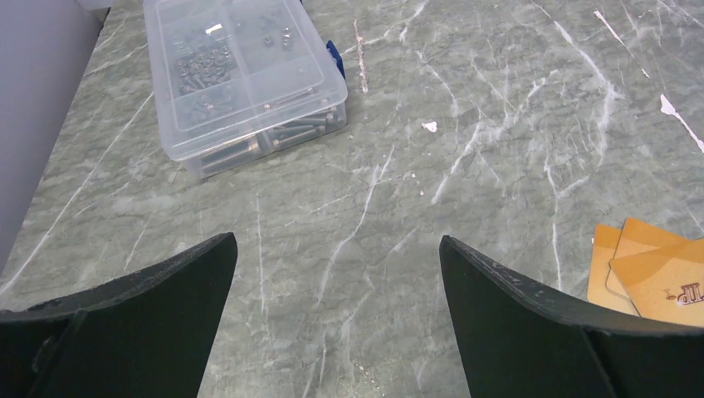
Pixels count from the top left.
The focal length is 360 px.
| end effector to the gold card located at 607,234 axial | 4.6 centimeters |
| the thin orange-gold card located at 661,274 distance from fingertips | 19.8 centimeters |
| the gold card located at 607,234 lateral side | right |
